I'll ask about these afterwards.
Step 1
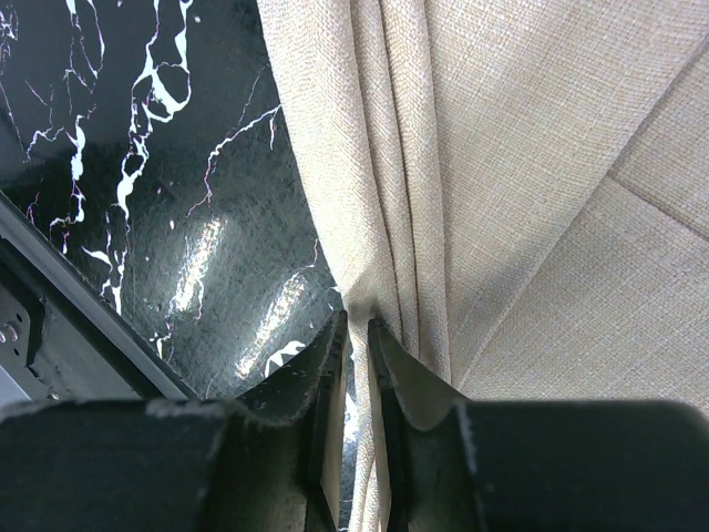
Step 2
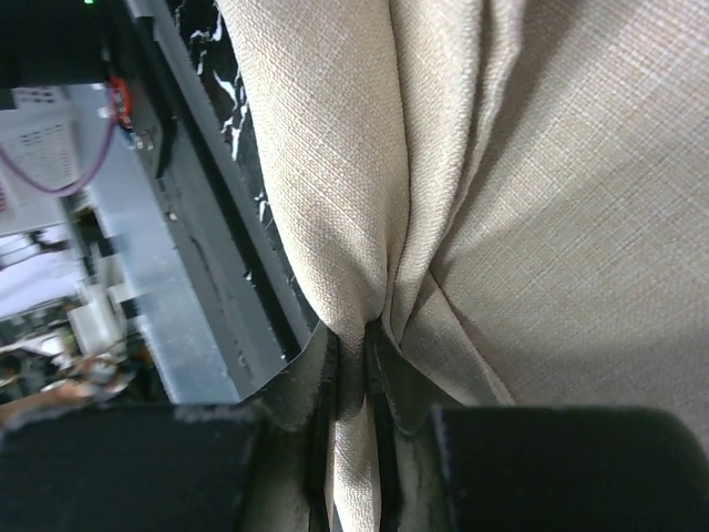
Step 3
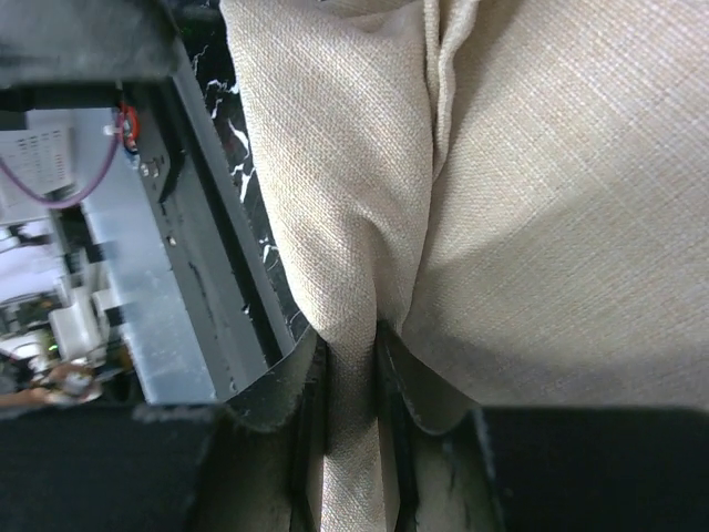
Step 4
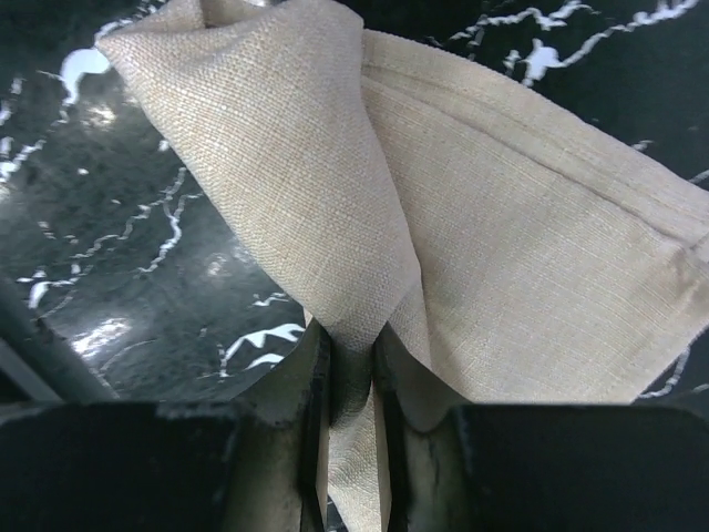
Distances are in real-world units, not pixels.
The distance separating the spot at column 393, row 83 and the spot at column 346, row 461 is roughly 118 millimeters.
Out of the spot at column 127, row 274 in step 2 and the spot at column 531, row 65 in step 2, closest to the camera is the spot at column 531, row 65 in step 2.
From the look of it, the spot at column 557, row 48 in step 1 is 100 millimeters from the camera.
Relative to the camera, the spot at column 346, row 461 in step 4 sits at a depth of 136 millimeters.
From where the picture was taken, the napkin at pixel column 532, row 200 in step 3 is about 102 millimeters away.
